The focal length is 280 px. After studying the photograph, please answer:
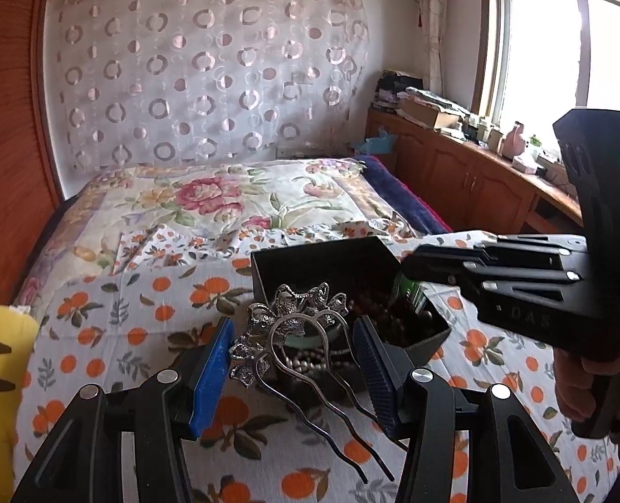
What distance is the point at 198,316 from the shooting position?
0.247m

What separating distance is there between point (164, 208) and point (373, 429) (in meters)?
0.991

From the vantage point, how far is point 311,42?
1.595 m

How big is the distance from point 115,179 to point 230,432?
126.4 centimetres

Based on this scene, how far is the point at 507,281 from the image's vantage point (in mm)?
113

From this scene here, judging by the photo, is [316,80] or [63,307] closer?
[63,307]

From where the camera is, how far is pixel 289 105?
186.2 cm

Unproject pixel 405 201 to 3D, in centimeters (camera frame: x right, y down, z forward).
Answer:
(40.8, -21.0, 112.7)

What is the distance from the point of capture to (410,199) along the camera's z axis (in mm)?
1136

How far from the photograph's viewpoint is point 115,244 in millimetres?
700

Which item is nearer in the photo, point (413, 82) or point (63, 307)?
point (63, 307)

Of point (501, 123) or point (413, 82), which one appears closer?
point (501, 123)

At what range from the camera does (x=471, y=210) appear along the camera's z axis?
137.9 cm

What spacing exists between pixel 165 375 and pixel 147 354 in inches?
7.00

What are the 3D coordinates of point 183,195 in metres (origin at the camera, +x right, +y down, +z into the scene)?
(-0.496, -0.220, 1.005)

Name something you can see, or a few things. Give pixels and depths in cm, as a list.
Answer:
- silver floral hairpin (289, 329): 12.2 cm

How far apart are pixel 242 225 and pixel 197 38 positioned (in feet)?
4.942

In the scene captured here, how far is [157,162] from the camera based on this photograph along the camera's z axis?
5.734 ft
